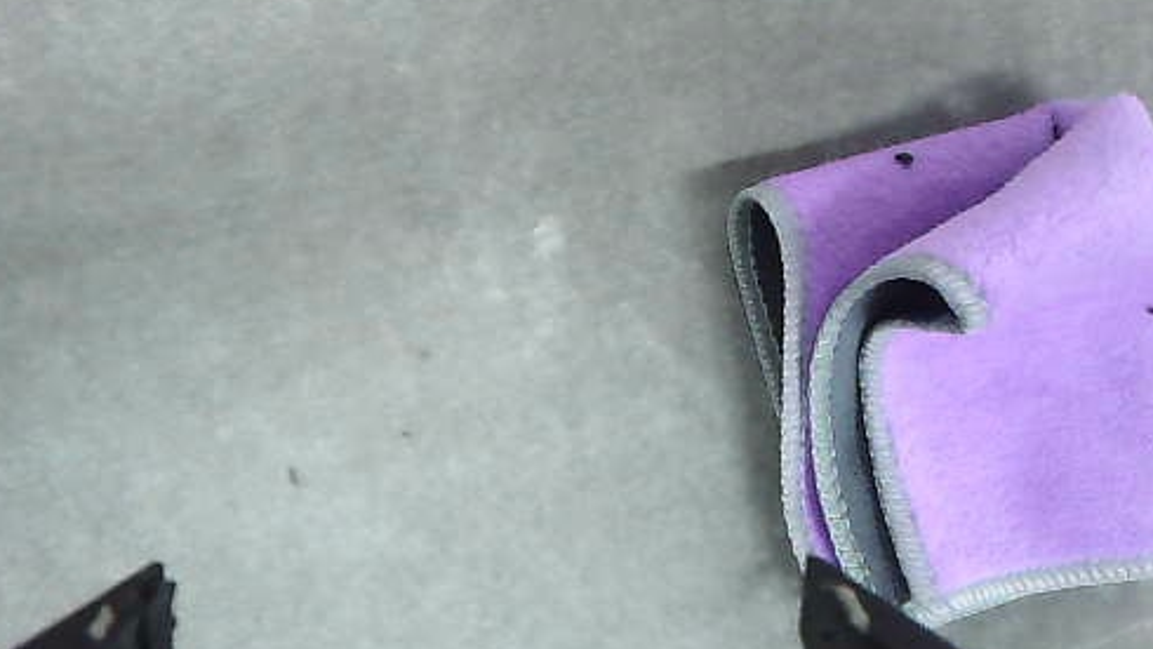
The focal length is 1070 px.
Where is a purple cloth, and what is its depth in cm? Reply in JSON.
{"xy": [980, 304], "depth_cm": 22.8}
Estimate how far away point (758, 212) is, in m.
0.276
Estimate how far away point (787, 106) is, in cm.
29.1
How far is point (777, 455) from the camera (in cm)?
28.6
